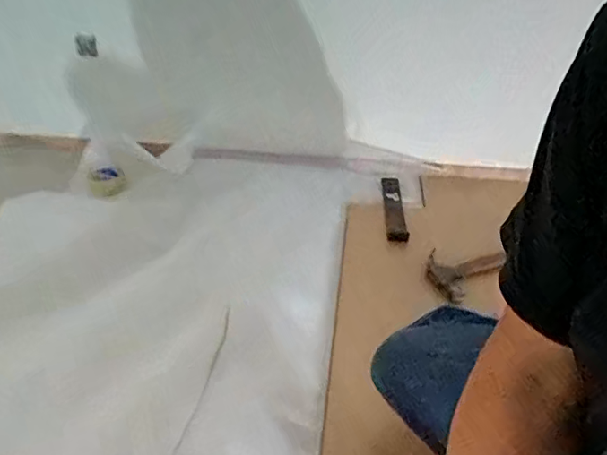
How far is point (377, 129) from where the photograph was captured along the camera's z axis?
5.233ft

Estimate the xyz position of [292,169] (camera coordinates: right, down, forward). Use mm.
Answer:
(-32, -170, 1486)

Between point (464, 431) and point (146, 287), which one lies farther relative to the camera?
point (146, 287)

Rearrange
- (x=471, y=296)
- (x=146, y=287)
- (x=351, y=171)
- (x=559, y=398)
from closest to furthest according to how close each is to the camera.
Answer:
(x=559, y=398), (x=471, y=296), (x=146, y=287), (x=351, y=171)

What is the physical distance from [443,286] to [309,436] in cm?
43.6

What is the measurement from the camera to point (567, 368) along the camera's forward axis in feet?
1.248

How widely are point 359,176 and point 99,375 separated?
0.858 m

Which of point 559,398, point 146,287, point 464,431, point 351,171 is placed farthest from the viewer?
point 351,171

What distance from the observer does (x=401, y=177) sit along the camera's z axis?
4.985 feet

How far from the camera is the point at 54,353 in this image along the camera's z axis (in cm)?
108.9

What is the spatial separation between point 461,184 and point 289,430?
1.000 metres

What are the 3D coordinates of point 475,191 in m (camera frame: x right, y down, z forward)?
(0.521, -0.110, 1.532)

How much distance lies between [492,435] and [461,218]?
1114mm

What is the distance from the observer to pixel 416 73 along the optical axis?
1.633 m

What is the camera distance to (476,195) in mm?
1520

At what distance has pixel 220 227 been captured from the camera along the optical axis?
1.320 m

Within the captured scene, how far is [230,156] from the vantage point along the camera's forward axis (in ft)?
5.149

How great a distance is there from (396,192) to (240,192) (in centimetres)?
45.8

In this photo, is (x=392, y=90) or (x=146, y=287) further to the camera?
(x=392, y=90)

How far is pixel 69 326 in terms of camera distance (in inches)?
43.35

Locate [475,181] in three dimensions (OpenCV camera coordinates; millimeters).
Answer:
(526, -141, 1550)

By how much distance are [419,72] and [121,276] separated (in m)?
1.111

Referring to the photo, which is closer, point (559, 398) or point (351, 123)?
point (559, 398)
